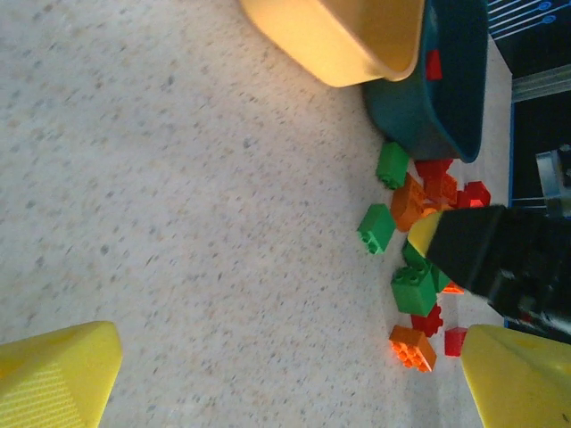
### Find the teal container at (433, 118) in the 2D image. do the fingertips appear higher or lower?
In the 2D image, the fingertips appear lower than the teal container at (433, 118).

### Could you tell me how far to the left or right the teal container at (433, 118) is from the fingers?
The left-right offset of the teal container with respect to the end effector is 12.4 centimeters right.

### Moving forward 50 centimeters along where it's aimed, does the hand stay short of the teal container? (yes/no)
no

